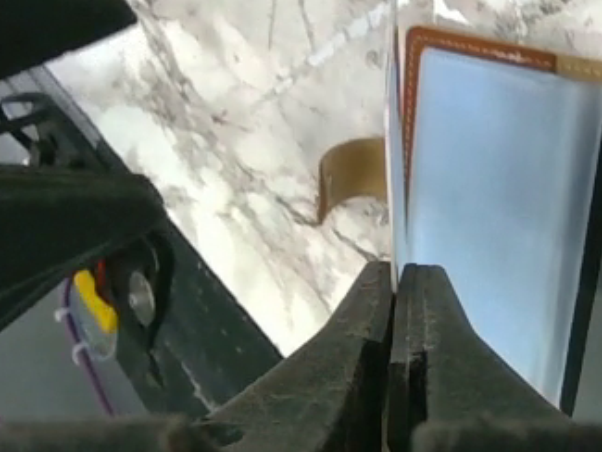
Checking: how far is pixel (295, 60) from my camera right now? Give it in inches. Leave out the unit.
12.5

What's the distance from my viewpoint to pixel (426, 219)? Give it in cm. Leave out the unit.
25.8

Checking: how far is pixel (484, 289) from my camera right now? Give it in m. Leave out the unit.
0.240

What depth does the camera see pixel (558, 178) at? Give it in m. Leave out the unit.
0.208

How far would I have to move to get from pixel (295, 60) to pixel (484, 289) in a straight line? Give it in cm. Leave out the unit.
12.9

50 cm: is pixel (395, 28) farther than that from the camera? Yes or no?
No

